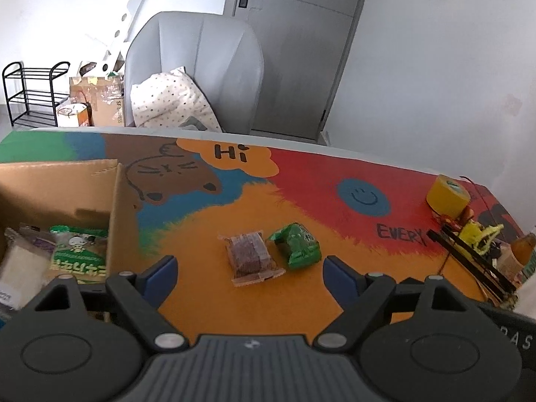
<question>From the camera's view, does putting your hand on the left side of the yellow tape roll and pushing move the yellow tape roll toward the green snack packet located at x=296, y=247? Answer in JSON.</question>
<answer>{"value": "no"}</answer>
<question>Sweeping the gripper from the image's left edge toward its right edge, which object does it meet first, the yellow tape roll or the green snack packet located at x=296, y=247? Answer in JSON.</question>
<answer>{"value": "the green snack packet"}</answer>
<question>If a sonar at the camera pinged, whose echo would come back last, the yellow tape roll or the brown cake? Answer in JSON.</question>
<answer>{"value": "the yellow tape roll"}</answer>
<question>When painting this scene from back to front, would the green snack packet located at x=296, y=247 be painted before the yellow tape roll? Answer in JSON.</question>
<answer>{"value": "no"}</answer>
